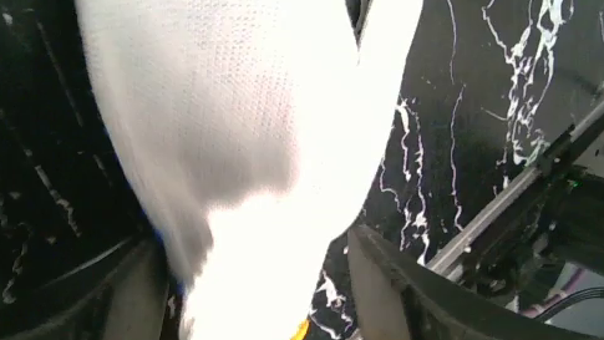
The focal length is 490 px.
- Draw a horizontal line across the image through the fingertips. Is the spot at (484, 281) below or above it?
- below
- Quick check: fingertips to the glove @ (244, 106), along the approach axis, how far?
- 0.8 inches
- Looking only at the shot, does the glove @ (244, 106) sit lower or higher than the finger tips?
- higher
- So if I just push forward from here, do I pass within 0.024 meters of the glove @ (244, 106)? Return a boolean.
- false
